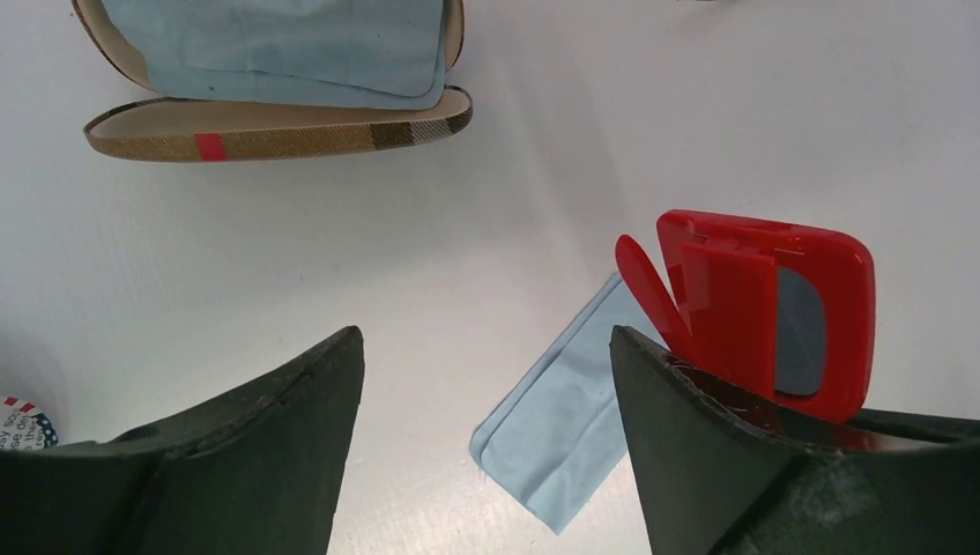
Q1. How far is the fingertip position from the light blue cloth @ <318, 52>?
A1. Approx. 0.169 metres

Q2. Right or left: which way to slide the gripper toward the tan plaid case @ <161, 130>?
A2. Left

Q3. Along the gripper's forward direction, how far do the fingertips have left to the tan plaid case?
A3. Approx. 0.092 metres

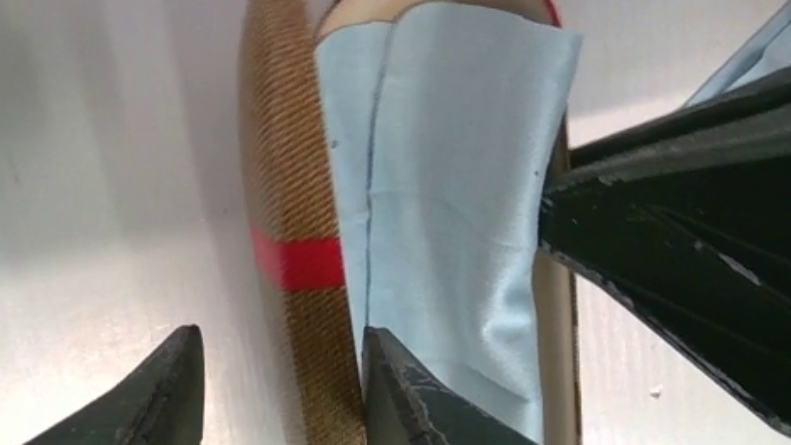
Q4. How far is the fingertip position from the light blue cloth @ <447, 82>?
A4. Approx. 0.074 metres

